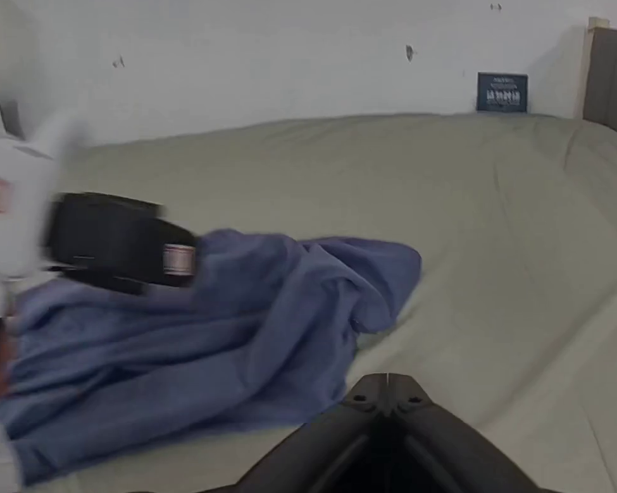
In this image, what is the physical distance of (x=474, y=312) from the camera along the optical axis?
337mm

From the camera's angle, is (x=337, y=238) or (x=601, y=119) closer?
(x=337, y=238)

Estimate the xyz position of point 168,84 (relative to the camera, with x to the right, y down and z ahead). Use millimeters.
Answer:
(-491, -518, 1080)

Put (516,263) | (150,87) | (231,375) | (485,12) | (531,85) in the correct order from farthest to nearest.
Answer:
(150,87), (531,85), (485,12), (516,263), (231,375)

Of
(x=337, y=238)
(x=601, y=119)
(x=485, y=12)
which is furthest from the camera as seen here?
(x=485, y=12)

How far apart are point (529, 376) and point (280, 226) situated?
0.376 m

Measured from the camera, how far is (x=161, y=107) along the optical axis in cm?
112.5

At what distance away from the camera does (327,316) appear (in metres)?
0.310

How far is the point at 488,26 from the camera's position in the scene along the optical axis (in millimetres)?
849

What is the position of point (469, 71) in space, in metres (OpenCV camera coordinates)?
(0.478, -0.545, 0.938)

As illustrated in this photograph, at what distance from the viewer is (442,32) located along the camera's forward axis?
34.97 inches

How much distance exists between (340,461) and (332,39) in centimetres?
109.7

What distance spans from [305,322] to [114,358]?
0.663 feet

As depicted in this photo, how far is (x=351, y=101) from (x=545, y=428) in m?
1.023

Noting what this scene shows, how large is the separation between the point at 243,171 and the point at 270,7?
0.581 metres

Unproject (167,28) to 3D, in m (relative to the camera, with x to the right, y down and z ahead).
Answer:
(-0.490, -0.672, 0.976)

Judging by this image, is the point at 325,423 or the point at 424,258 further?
the point at 424,258

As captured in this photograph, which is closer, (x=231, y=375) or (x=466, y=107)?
(x=231, y=375)

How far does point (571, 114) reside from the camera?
37.12 inches

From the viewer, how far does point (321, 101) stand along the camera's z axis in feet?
3.475

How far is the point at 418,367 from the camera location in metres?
0.301

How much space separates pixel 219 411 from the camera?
0.287 m

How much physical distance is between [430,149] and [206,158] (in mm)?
506
